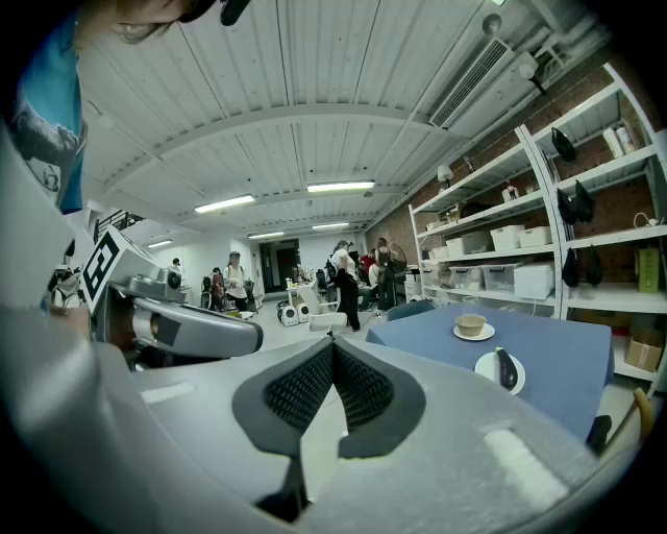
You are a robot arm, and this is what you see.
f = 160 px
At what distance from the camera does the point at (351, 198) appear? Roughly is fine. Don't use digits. three hundred ninety-four centimetres
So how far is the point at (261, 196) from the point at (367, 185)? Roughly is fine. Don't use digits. two hundred sixteen centimetres
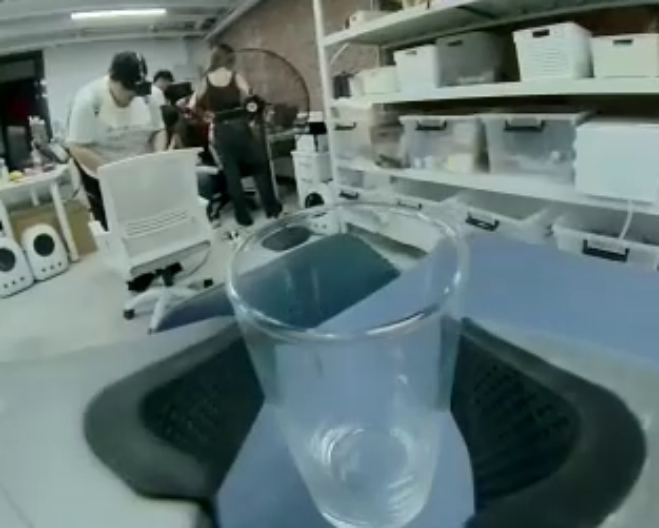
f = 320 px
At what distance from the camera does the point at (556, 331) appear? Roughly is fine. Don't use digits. twenty-six centimetres
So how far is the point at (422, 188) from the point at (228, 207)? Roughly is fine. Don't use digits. two hundred thirteen centimetres
